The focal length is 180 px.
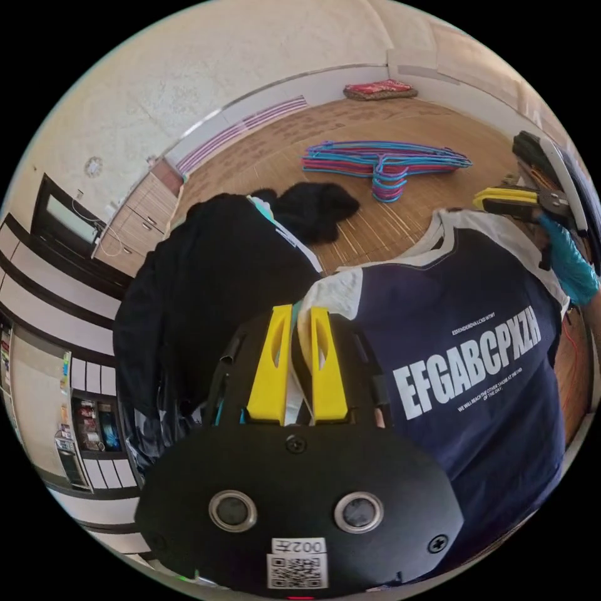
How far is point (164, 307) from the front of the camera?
322 mm

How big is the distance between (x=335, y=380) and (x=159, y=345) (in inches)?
15.14

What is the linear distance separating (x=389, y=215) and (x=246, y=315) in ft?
1.14

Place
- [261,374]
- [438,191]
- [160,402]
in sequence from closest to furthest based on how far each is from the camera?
[261,374] < [160,402] < [438,191]

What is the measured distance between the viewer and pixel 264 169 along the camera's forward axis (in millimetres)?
614

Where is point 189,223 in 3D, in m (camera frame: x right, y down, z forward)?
(-0.302, -0.218, 0.380)

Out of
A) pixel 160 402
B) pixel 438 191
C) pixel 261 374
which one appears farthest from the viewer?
pixel 438 191

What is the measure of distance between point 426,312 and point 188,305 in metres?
0.40

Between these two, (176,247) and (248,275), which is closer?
(248,275)

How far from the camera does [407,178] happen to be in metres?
0.35

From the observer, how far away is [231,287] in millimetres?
260

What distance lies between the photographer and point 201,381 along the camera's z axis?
0.768ft

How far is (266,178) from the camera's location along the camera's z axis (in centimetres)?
56.8

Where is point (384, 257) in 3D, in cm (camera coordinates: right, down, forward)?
(14.7, -8.7, 29.6)

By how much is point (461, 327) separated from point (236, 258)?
364 mm

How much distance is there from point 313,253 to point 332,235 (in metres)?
0.05

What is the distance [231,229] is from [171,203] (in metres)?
1.47

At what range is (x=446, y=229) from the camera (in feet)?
0.86

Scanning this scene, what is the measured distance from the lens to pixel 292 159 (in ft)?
1.86

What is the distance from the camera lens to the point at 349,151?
363mm

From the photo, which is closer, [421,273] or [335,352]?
[335,352]

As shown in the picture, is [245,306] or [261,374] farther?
[245,306]

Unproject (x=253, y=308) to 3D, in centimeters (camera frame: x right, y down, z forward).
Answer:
(-7.1, 0.4, 24.3)
